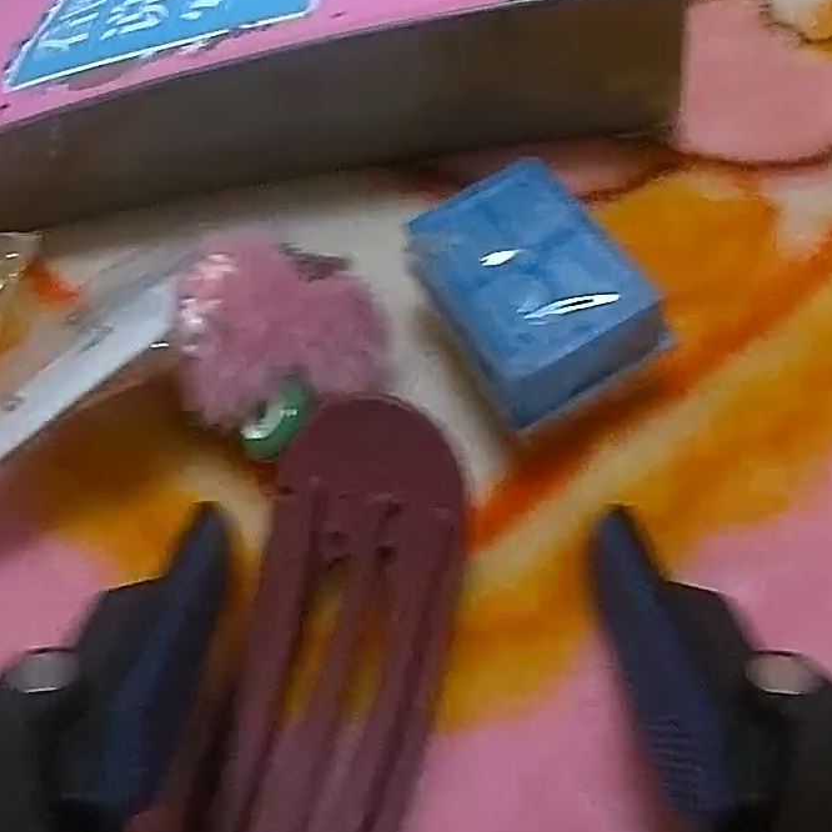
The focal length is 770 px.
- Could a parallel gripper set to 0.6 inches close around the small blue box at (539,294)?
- no
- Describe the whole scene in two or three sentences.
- Several small items lie on a colourful pink, orange and cream patterned surface, including a fluffy pink item, a shiny blue block-shaped item and a long dark red item with slots. A larger box with a pink top and grey side sits behind them. The two dark fingers of a gripper reach in from the bottom of the view.
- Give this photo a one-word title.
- Trinkets
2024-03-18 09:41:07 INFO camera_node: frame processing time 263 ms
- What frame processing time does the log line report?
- 263 ms
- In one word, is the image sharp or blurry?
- Blurry
